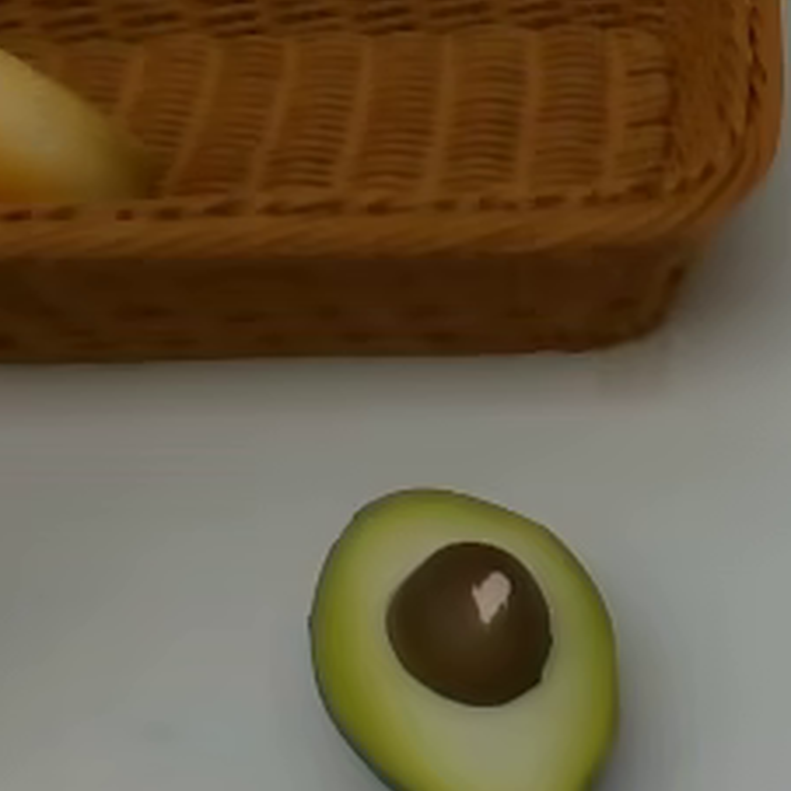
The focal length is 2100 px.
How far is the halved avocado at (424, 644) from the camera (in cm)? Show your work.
Physical span ≈ 7.3 cm
Edges: (315, 589), (615, 740)
Span in pixels = √((615 − 315)² + (740 − 589)²) = 336 px
Depth = focal length × physical span / span in pixels = 2100 × 7.3 / 336 = 45.6 cm
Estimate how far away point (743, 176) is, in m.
0.518
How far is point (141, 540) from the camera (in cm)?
53.1
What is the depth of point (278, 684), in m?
0.496
